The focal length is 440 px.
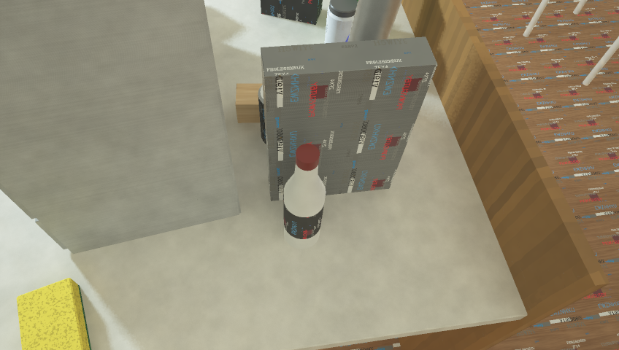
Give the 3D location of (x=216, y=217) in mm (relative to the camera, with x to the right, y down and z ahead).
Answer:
(-156, 72, 745)

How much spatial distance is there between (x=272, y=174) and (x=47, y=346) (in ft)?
1.28

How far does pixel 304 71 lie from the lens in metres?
0.53

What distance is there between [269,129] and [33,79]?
28.1 centimetres

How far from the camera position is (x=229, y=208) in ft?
2.40

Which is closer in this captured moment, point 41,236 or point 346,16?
point 41,236

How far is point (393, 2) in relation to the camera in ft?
1.98

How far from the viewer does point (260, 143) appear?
0.84 m

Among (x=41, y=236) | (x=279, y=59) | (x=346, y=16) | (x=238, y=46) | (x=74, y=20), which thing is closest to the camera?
(x=74, y=20)

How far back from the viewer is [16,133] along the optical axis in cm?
47.0

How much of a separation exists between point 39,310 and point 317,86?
0.50m

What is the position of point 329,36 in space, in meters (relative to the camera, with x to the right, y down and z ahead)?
(0.041, -0.286, 0.910)

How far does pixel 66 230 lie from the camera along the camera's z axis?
0.65 metres

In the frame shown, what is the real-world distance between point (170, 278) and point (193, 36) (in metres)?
0.41

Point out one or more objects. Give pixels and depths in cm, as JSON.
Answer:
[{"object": "cube", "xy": [247, 103], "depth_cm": 82.5}, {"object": "box", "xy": [343, 109], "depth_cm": 59.4}, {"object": "bottle", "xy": [304, 200], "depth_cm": 60.4}]

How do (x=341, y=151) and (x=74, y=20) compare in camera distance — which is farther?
(x=341, y=151)

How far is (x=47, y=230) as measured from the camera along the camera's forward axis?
64.6 centimetres

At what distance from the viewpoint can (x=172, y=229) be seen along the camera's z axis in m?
0.73
